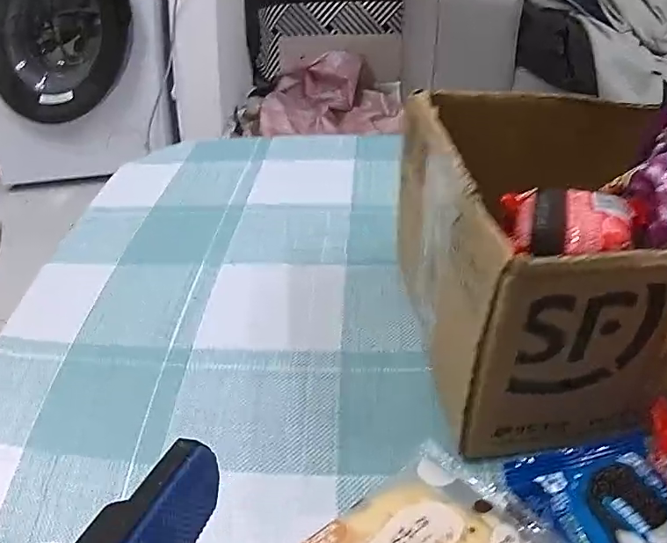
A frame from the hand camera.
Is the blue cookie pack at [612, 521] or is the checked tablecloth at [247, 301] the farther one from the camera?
The checked tablecloth.
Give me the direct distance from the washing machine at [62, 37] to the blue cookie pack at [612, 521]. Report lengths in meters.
1.886 meters.
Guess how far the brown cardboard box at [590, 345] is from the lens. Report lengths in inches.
8.3 inches.
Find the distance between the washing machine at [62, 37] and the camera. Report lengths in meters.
1.506 meters.
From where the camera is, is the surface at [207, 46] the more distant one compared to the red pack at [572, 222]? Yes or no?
Yes.
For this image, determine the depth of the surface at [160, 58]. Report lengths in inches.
63.1 inches.
